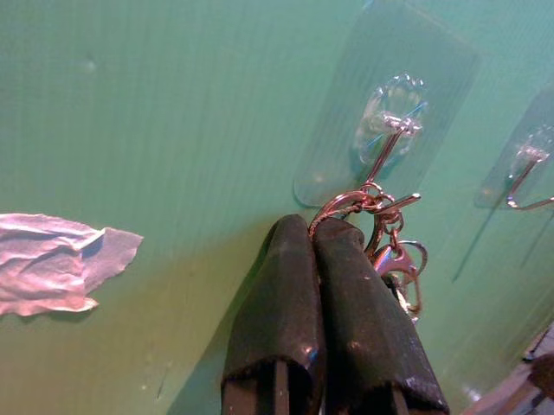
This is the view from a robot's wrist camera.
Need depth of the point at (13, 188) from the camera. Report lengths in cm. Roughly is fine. About 7cm from the camera.
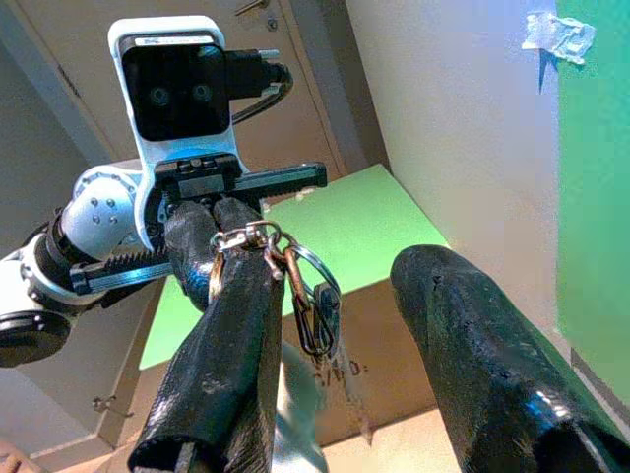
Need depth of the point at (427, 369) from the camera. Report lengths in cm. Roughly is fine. About 9cm from the camera.
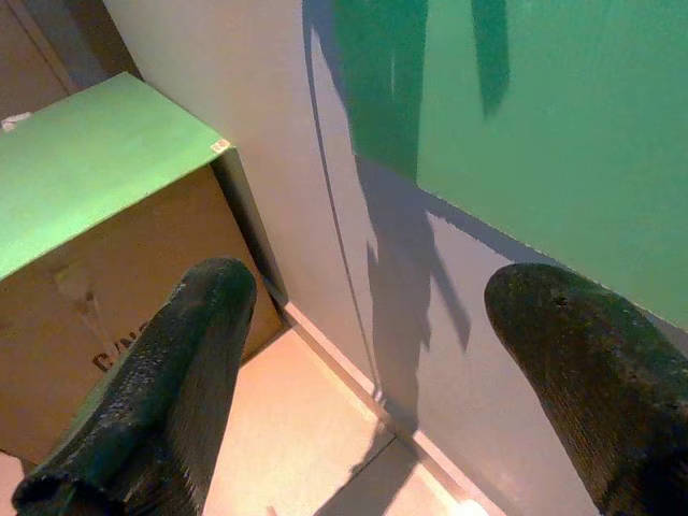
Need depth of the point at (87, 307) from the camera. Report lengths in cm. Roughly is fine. About 66cm from the camera.
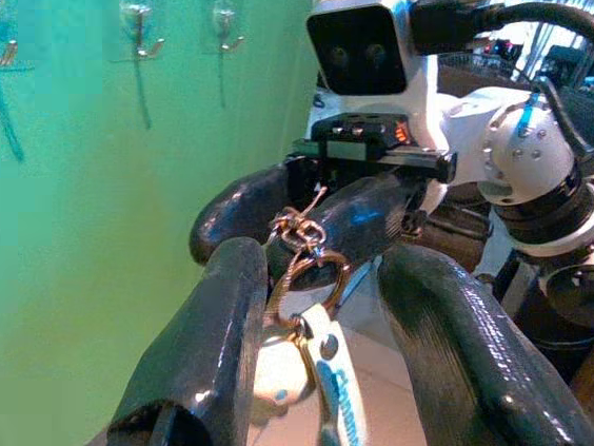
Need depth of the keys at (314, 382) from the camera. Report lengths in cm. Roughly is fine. About 12cm from the camera.
